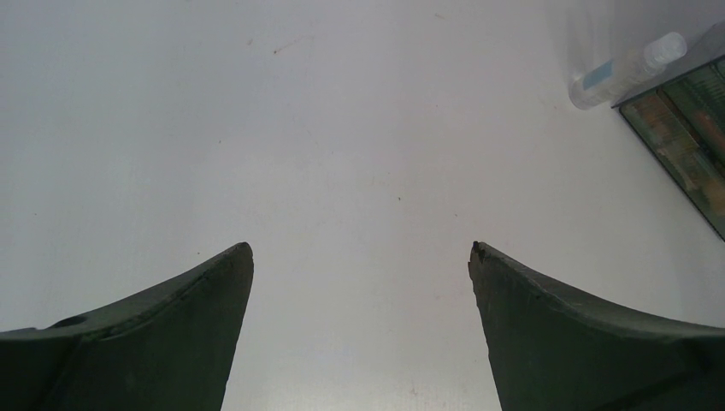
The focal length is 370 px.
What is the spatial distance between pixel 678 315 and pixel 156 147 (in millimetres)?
623

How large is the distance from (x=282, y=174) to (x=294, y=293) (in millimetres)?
114

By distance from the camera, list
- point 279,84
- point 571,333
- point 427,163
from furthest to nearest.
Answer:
point 427,163, point 279,84, point 571,333

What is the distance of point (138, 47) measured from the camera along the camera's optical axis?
0.342 m

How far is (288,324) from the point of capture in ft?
1.107

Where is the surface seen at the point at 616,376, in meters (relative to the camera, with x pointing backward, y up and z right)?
(-0.063, -0.029, 0.043)

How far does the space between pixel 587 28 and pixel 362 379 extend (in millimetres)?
526

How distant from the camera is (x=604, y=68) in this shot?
419 mm

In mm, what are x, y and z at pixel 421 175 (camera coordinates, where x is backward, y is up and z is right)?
(-395, 33, 62)

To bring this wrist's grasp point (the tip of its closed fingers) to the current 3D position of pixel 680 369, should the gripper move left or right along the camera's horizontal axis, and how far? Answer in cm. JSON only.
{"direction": "right", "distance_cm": 4.6}

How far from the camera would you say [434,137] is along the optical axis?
15.97 inches

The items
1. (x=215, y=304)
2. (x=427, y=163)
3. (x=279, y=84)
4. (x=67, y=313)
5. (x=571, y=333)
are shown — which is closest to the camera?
(x=571, y=333)

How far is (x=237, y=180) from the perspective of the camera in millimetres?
346

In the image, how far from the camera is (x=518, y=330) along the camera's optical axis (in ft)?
0.335

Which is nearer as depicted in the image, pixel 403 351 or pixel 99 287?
pixel 99 287

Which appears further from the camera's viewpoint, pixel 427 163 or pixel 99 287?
pixel 427 163

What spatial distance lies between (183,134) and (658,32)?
2.124ft

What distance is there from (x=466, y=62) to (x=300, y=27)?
0.194 m

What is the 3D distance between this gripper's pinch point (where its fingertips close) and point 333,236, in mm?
213

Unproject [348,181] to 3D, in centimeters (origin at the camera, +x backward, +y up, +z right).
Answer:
(-37.3, 2.5, -1.6)

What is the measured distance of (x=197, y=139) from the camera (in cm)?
34.3

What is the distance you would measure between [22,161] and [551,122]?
21.27 inches

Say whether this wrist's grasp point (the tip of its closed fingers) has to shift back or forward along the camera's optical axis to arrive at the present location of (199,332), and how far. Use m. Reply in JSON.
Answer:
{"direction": "back", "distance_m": 0.049}

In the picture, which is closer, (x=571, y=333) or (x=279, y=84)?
(x=571, y=333)

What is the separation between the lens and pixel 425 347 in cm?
36.6

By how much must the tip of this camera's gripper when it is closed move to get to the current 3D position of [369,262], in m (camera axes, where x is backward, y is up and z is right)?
(-0.216, -0.038, 0.007)

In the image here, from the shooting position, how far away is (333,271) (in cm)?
35.5
